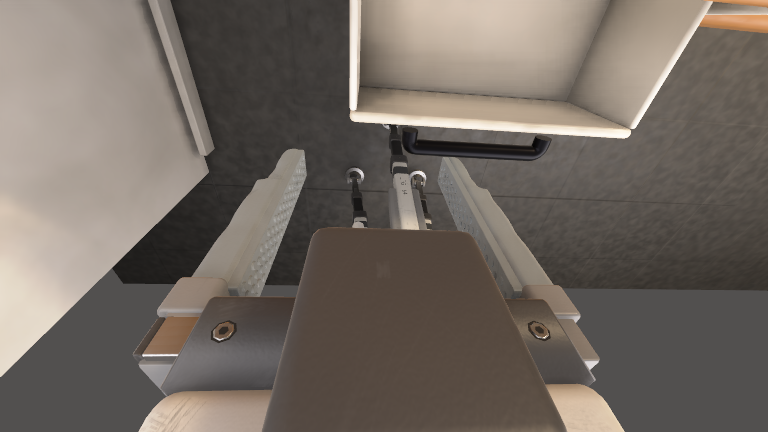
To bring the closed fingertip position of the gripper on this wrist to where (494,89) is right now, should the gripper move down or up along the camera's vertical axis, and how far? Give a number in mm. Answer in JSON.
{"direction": "up", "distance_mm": 94}

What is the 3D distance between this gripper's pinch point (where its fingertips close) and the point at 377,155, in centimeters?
116.8

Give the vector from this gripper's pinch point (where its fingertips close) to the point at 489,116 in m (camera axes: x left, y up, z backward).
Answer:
(-0.087, 0.046, -0.045)

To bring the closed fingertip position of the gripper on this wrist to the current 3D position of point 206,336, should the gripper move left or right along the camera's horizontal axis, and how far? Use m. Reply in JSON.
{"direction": "left", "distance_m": 0.029}

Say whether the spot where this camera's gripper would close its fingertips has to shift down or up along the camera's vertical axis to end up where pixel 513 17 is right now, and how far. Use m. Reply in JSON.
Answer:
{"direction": "up", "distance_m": 0.141}

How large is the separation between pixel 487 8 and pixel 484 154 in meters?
0.121

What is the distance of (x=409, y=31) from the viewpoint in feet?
0.778

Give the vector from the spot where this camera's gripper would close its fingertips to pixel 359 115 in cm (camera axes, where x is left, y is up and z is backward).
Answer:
(1.1, 4.1, -2.9)

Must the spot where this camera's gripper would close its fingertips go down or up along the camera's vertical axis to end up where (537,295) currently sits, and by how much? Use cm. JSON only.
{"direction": "down", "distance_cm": 5.4}

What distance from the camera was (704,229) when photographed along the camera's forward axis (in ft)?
5.583

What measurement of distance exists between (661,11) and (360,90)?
22.5 centimetres

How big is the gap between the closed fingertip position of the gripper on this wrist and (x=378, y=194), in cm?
127.0

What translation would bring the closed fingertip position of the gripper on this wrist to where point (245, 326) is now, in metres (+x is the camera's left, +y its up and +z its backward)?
(0.023, -0.053, 0.109)

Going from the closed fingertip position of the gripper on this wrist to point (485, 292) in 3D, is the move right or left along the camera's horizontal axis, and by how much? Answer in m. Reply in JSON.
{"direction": "right", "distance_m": 0.021}

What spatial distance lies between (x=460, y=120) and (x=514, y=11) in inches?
4.79

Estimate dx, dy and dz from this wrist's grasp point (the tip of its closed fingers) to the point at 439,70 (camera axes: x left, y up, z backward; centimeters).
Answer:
(-5.8, 10.6, -9.0)

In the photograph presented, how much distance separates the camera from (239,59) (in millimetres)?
1046

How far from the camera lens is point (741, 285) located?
2.067m

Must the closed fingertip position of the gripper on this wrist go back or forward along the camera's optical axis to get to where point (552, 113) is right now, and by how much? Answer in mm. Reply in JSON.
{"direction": "forward", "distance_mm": 69}

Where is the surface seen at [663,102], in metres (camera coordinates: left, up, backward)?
(-1.253, 0.509, -1.224)
